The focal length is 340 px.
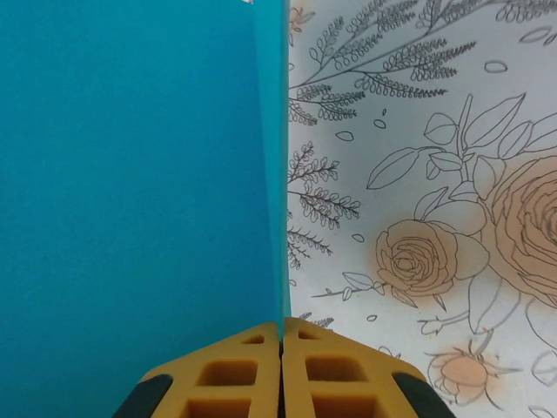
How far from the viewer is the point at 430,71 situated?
4.04 inches

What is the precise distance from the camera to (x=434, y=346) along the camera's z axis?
113 millimetres

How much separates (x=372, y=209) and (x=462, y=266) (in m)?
0.033

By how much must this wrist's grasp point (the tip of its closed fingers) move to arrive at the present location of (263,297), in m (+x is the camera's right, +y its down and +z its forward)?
(-0.006, -0.003, 0.031)

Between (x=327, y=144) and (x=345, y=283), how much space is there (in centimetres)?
5.3

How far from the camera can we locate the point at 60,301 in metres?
0.115

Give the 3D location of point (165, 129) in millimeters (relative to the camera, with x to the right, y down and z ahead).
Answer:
(-39, -29, 122)

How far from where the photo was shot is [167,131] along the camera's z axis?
12.2cm

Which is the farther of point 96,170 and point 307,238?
point 307,238

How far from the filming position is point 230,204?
0.124 meters

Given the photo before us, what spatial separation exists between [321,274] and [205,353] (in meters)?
0.073

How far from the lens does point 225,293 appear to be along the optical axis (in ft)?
0.401

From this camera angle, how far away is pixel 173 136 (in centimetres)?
12.3

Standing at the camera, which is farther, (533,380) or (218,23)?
(218,23)

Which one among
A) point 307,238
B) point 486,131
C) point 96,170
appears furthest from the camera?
point 307,238

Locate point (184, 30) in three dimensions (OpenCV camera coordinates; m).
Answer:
(-0.033, -0.065, 0.125)

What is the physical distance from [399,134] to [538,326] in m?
0.068

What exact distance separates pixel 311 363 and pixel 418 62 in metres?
0.092

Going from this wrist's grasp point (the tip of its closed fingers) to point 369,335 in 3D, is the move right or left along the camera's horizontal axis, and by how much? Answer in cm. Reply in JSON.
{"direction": "right", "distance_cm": 3.3}

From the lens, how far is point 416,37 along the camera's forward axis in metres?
0.104

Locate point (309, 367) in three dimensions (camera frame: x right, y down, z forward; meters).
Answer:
(0.007, 0.033, 0.071)

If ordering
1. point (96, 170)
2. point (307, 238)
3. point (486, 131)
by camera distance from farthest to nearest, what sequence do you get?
point (307, 238) → point (96, 170) → point (486, 131)

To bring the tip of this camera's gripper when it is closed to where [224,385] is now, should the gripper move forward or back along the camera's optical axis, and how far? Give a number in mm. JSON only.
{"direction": "back", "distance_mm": 21}

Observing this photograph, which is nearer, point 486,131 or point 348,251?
point 486,131

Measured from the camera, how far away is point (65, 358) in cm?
11.4

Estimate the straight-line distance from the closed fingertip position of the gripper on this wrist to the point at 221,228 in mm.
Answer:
46

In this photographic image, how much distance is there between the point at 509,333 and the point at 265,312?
0.076m
